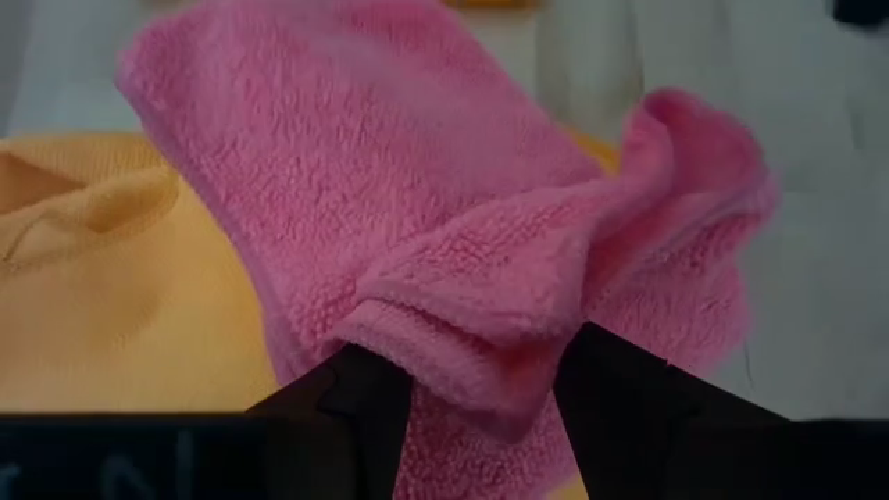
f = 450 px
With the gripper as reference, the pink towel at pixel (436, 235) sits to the left.
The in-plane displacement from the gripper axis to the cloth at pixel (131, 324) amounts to 12.1 centimetres to the left and 2.1 centimetres down.
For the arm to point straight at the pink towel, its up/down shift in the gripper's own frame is 2.2 centimetres up.
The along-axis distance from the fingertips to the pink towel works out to 0.9 centimetres.
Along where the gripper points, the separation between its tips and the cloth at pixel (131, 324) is 4.2 centimetres.
